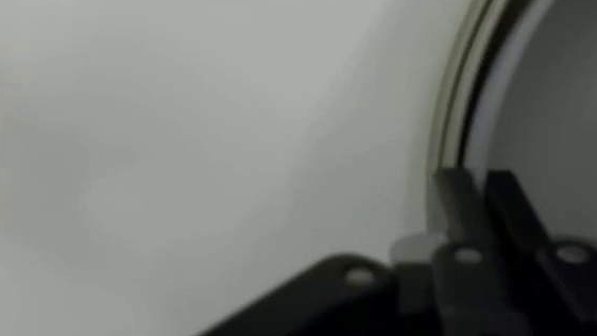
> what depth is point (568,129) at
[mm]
Point (568,129) sits about 231 millimetres away.
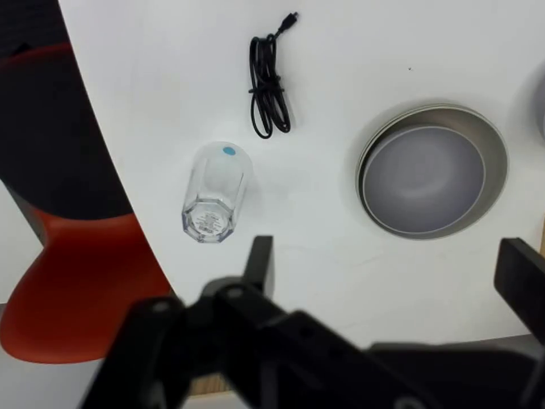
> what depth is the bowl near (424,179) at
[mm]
The bowl near (424,179) sits about 646 millimetres away.
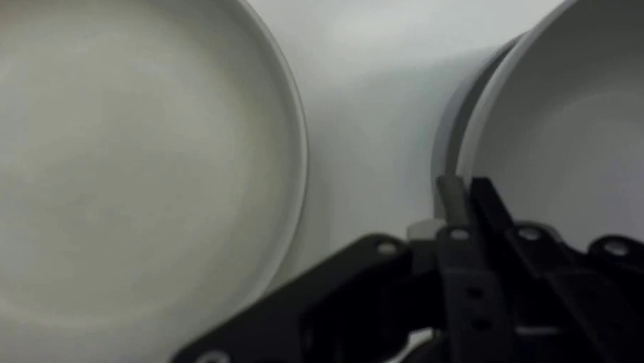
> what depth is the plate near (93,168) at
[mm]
The plate near (93,168) sits about 293 millimetres away.
